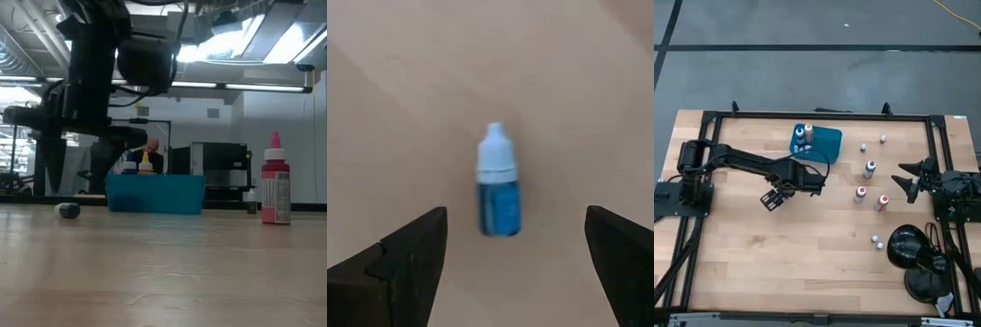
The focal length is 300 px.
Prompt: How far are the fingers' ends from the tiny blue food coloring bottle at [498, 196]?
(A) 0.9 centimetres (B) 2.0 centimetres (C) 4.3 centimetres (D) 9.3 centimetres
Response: B

